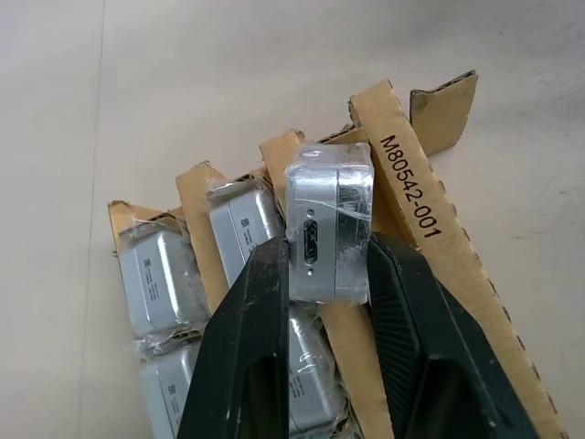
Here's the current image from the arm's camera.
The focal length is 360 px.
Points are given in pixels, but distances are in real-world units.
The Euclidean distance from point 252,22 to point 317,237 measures 7.6 inches.
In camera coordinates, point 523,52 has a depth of 6.8 inches.
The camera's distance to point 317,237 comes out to 3.8 inches.
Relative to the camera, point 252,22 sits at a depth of 9.1 inches.
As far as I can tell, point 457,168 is 6.7 inches from the camera.
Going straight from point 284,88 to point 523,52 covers 4.9 inches.
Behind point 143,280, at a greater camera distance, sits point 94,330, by 2.5 inches.
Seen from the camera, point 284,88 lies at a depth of 8.3 inches.
